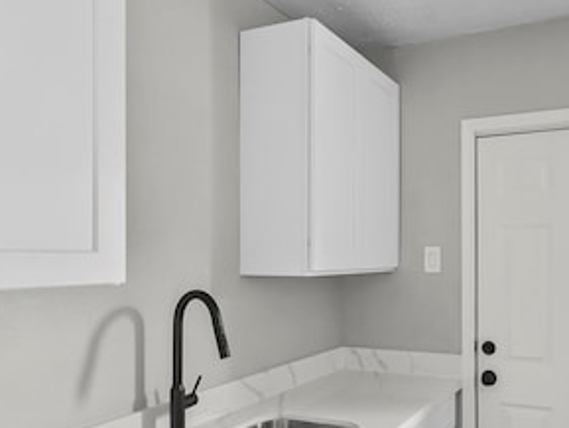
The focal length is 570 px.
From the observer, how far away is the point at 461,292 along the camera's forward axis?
245 cm

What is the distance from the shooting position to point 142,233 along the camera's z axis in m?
1.86

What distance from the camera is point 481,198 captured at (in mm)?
2459

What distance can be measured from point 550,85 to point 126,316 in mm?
1859

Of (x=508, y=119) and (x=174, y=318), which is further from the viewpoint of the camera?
(x=508, y=119)

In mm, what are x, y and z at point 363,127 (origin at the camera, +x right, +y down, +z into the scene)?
(337, -355, 2369)

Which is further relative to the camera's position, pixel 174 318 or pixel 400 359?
pixel 400 359

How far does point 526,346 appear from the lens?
230cm

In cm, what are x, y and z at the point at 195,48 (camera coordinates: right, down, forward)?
(-27, -55, 208)

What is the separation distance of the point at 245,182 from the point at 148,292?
56cm

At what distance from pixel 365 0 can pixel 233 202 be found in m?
0.95

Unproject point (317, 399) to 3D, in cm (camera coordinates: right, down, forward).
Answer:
(14, 73, 223)

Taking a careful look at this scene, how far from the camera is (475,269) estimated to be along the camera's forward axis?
2444 mm

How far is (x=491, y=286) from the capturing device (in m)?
2.41

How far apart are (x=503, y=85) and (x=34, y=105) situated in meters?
1.89

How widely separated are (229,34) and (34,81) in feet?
3.64

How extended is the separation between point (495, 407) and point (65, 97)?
205cm

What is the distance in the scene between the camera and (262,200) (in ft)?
7.10

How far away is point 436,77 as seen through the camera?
2.60 m

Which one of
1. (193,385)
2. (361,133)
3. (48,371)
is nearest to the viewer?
(48,371)

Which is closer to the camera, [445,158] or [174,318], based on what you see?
[174,318]

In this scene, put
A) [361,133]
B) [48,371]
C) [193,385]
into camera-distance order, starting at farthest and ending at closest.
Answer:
[361,133] > [193,385] > [48,371]

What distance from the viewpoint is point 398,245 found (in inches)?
104
